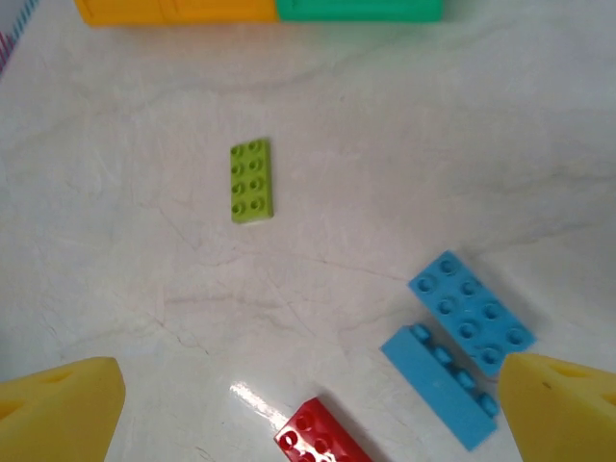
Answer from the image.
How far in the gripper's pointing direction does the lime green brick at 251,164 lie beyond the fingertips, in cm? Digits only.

21.8

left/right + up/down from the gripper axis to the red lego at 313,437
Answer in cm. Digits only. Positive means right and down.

0.4, 13.5

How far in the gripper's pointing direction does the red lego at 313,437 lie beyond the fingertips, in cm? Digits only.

7.9

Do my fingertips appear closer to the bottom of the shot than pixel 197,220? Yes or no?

yes

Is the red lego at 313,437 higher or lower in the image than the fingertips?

lower

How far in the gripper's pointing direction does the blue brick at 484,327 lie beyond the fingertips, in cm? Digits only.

8.9

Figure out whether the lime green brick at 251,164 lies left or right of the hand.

left

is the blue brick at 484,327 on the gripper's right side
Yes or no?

yes

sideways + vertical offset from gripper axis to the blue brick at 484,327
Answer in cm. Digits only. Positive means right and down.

9.4, 6.1

